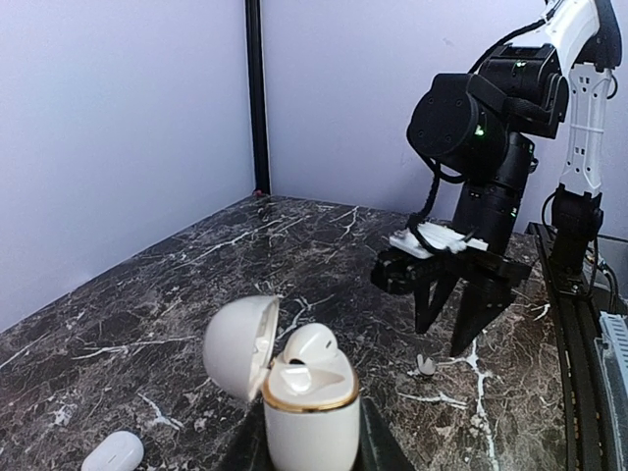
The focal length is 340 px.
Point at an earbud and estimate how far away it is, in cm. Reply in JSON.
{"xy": [312, 343], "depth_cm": 9.3}
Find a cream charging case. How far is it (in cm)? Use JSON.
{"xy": [310, 397], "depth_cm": 6.5}
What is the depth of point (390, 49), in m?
0.677
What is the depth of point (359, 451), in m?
0.067
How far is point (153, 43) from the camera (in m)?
0.562
